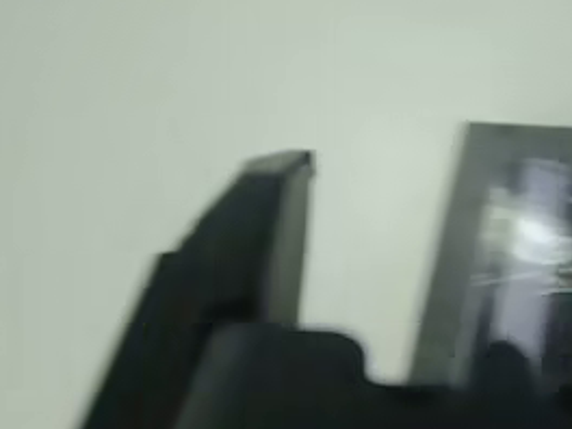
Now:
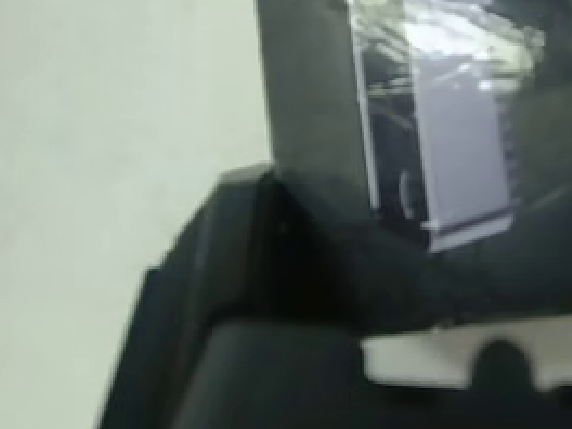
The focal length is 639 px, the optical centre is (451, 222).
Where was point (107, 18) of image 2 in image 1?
[355, 272]
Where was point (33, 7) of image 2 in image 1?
[312, 258]
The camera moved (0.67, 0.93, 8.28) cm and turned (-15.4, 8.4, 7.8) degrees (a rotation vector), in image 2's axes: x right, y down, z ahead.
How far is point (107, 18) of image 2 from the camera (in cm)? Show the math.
Same point in image 1: (355, 272)
Lens distortion: small
With the camera's turn undone = (355, 272) rotated by (15.4, -8.4, -7.8) degrees = (250, 118)
Disparity in x = 250 - 107 = 143 px
Pixels from centre = 250 - 451 = -201 px
Depth = (focal length * move right - pixels from centre * move ahead) / disparity = (639 * 0.67 - (-201) * 8.28) / 143 = (428.13 - (-1664.28)) / 143 = 2092.41 / 143 = 14.6 cm
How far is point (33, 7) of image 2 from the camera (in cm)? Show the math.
Same point in image 1: (312, 258)
Lens distortion: small
With the camera's turn undone = (312, 258) rotated by (15.4, -8.4, -7.8) degrees = (201, 109)
Disparity in x = 201 - 33 = 168 px
Pixels from centre = 201 - 451 = -250 px
Depth = (focal length * move right - pixels from centre * move ahead) / disparity = (639 * 0.67 - (-250) * 8.28) / 168 = (428.13 - (-2070)) / 168 = 2498.13 / 168 = 14.9 cm
